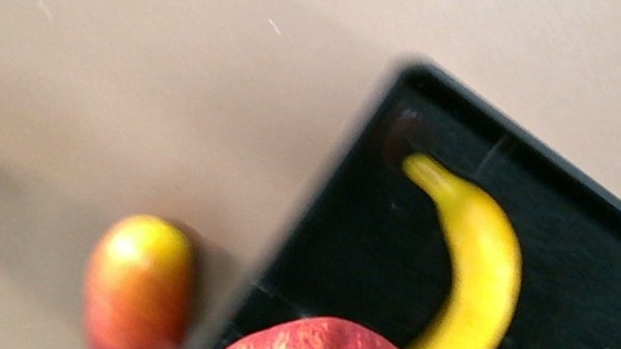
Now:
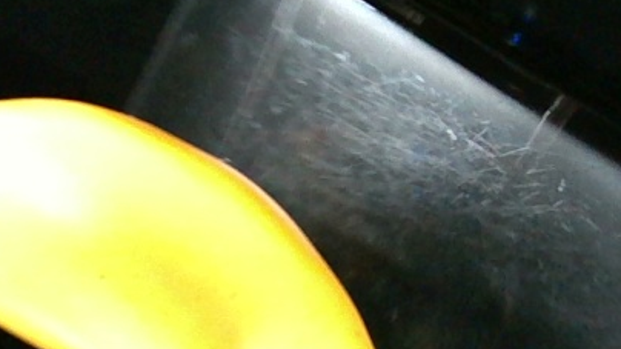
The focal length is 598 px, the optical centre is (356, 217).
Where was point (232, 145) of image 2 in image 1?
[398, 194]
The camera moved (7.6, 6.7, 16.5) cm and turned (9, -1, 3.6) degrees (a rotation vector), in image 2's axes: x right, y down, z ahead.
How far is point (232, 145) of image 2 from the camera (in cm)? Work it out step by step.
Match in image 1: (398, 194)
Lens distortion: small
Corrected for the turn = (398, 194) rotated by (-9, 1, -3.6) degrees = (410, 285)
Disparity in x = 410 − 232 = 178 px
Pixels from centre = 410 − 356 = 54 px
Depth = (focal length × move right − pixels from centre × move ahead) / disparity = (598 × 7.6 − 54 × 16.5) / 178 = (4544.8 − 891) / 178 = 3653.8 / 178 = 20.5 cm
